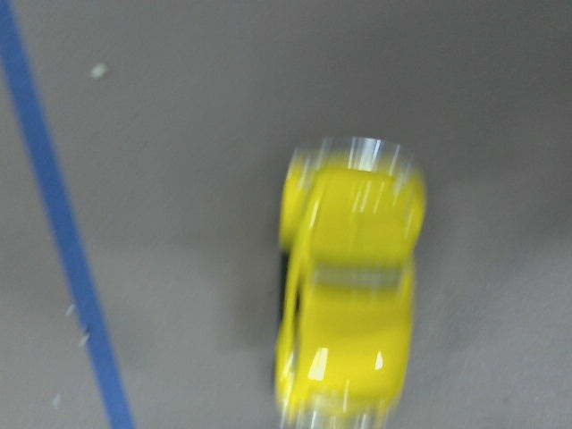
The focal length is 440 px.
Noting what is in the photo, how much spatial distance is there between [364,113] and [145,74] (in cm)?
8.4

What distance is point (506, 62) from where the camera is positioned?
0.163 m

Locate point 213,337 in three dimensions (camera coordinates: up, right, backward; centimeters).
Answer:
(-5.1, -4.7, -18.3)

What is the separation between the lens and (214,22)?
0.524 feet

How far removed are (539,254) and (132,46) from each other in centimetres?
17.7

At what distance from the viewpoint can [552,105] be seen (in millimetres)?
166

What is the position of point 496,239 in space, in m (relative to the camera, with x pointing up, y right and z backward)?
(-0.010, 0.068, -0.173)

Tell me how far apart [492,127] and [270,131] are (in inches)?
3.34

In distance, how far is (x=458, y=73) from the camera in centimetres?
16.3

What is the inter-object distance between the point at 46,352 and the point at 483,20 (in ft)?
0.723

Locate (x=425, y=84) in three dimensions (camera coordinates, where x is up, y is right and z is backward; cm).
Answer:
(4.9, 3.8, -16.3)

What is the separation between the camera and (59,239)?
0.176 metres

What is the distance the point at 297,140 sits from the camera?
168 millimetres

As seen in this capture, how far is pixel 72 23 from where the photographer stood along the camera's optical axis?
16.1cm

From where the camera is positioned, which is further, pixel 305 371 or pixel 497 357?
pixel 497 357

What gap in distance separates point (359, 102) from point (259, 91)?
0.038 m

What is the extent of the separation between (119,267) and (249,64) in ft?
0.317

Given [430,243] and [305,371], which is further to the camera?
[430,243]

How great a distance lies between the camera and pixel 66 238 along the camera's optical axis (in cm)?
17.6

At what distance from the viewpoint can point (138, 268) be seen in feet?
0.581
